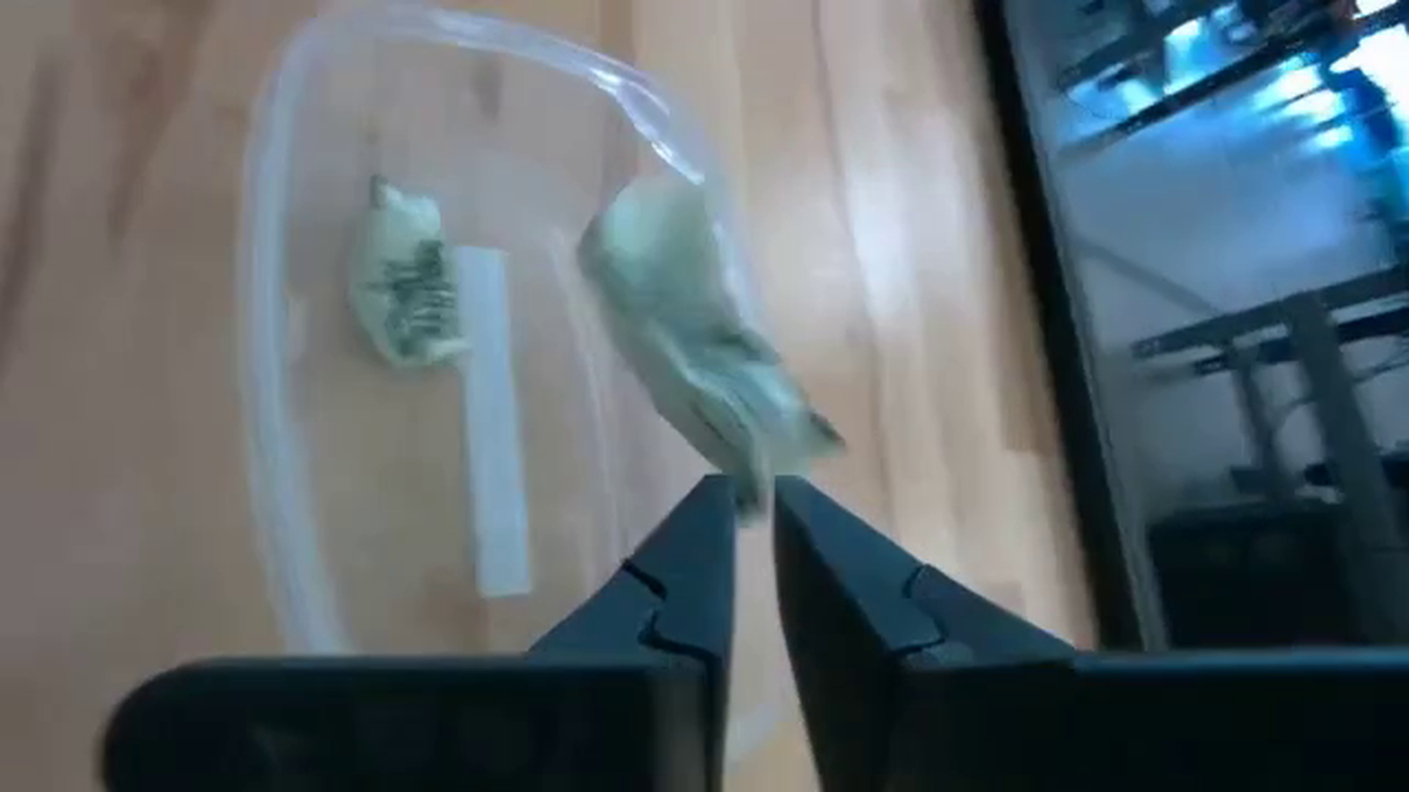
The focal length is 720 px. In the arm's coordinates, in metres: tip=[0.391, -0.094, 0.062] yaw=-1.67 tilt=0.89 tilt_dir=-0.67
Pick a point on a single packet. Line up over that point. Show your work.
Single packet: pixel (754, 467)
Spot straight below the gripper: (571, 564)
Error right in the image ~ -0.005 m (as if seen from straight overhead; perspective puts the point's pixel right of the landing spot)
Error up in the image ~ 0.008 m
Image right, in the arm's axes = (cos(yaw), sin(yaw)) = (cos(-1.67), sin(-1.67)) = (-0.099, -0.995)
Image up, in the arm's axes = (-sin(yaw), cos(yaw)) = (0.995, -0.099)
Move = error right * image right + error up * image up = -0.005 * (-0.099, -0.995) + 0.008 * (0.995, -0.099) = (0.008, 0.004) m
New position = tip + move = (0.391, -0.094) + (0.008, 0.004) = (0.399, -0.090) m
Length of the move = sqrt(0.008**2 + 0.004**2) = 0.009 m
Lined up before the move (within 0.02 m)? 0.009 < 0.02, so yes
